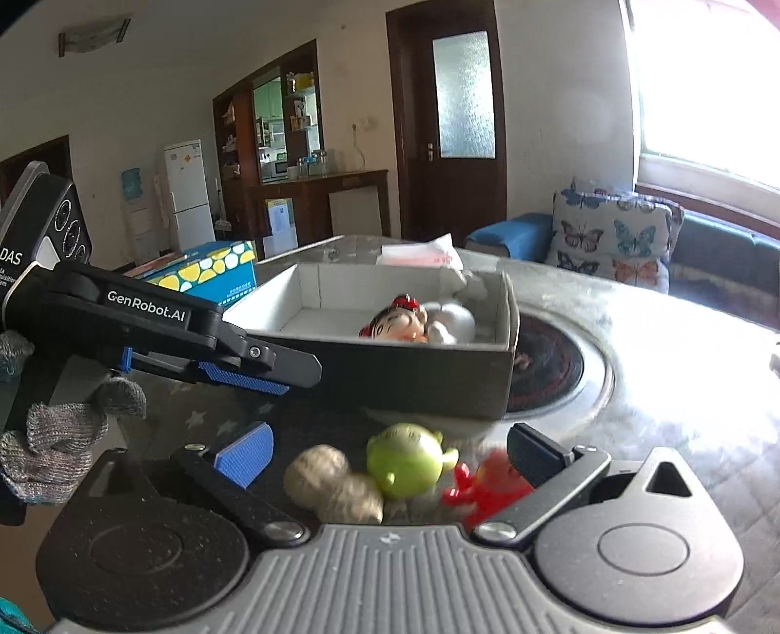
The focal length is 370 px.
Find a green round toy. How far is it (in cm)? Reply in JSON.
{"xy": [407, 461], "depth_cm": 21.0}
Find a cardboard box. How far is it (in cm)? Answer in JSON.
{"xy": [315, 309], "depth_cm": 51.1}
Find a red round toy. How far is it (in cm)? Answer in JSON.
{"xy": [497, 485], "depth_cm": 18.7}
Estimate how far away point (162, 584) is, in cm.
3.7
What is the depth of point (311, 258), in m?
0.79
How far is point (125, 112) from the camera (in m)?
2.90
